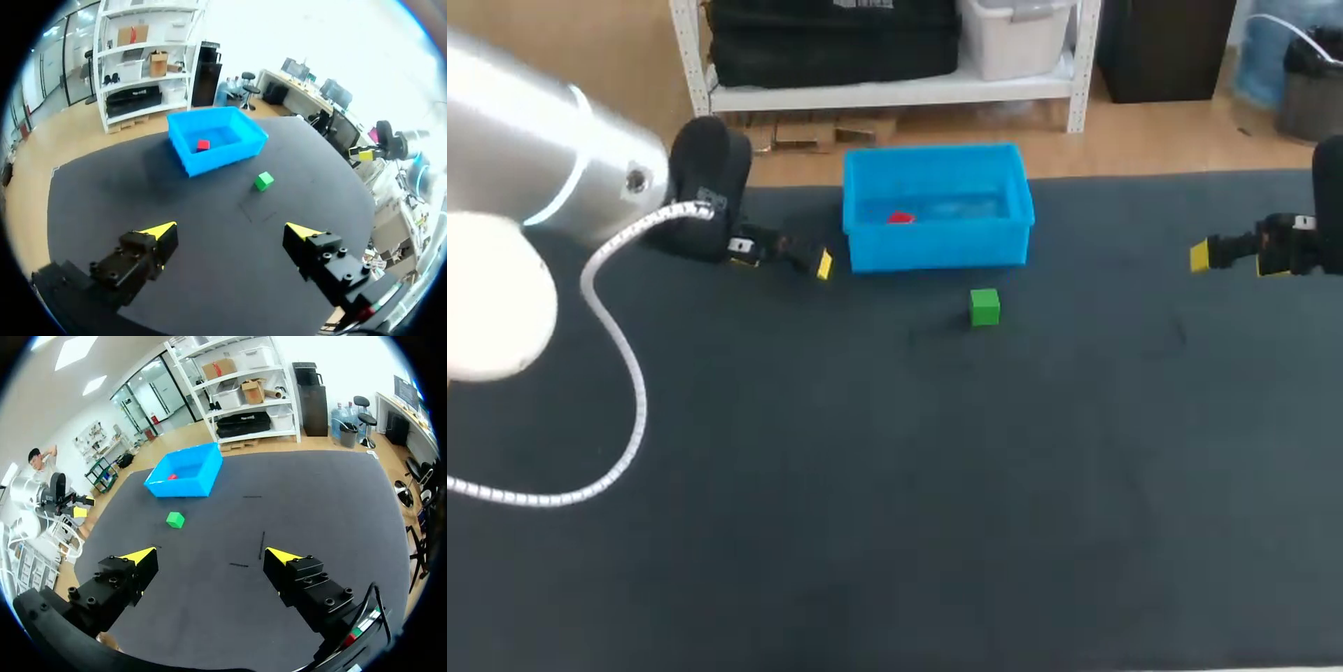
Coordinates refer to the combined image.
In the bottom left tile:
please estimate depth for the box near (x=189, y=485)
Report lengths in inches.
Roughly 14.9 inches
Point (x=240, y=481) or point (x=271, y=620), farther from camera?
Point (x=240, y=481)
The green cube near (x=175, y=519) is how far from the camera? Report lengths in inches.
Roughly 13.9 inches
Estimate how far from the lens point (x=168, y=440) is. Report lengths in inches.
Roughly 125.1 inches
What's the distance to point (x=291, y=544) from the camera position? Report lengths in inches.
Roughly 9.3 inches
